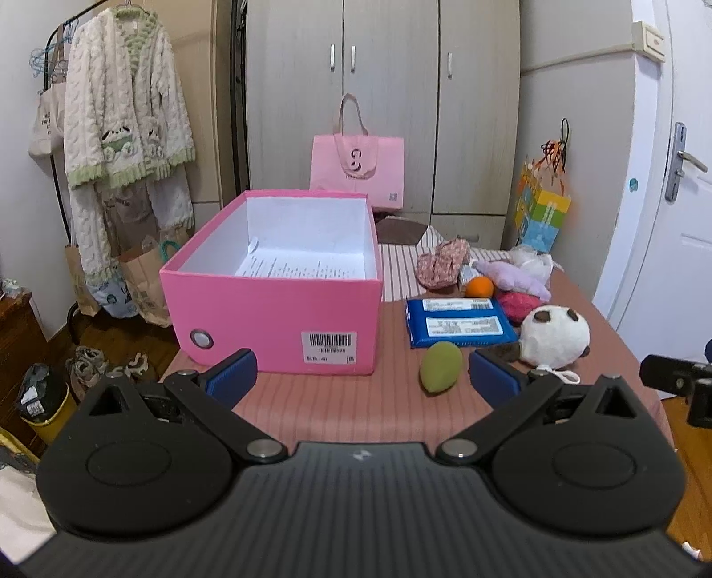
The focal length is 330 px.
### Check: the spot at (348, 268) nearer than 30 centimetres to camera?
no

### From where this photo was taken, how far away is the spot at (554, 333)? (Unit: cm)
30 centimetres

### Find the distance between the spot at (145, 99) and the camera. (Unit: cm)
86 centimetres

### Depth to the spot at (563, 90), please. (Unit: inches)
32 inches

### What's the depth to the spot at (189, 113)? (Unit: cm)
111 centimetres

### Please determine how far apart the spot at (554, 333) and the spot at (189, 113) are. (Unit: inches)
55 inches

